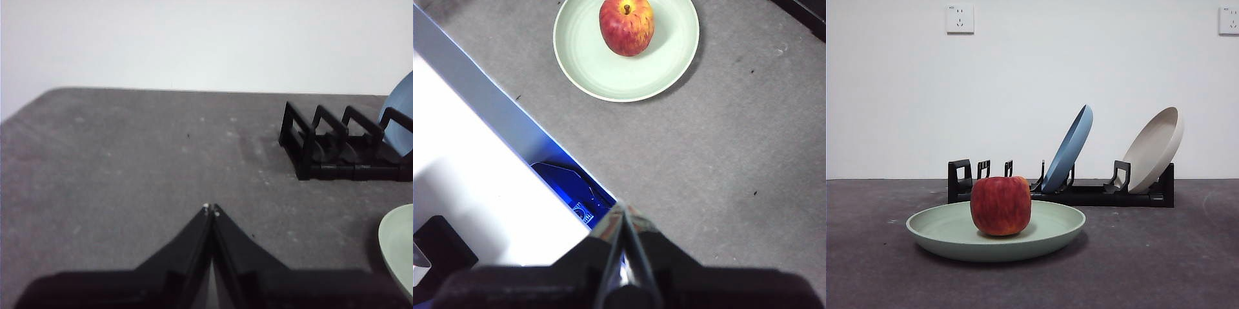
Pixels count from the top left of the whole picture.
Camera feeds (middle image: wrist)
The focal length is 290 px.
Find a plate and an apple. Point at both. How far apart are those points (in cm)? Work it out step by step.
Plate: at (607, 71), depth ≈ 41.8 cm
Apple: at (626, 25), depth ≈ 35.3 cm
Difference in the image plane ≈ 4.6 cm
Depth difference = 41.8 - 35.3 = 6.5 cm
Distance = sqrt(difference in the image plane^2 + depth difference^2) = sqrt(4.6^2 + 6.5^2) = 8.0 cm
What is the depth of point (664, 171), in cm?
38.6
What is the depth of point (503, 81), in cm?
42.5
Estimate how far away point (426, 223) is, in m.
0.379
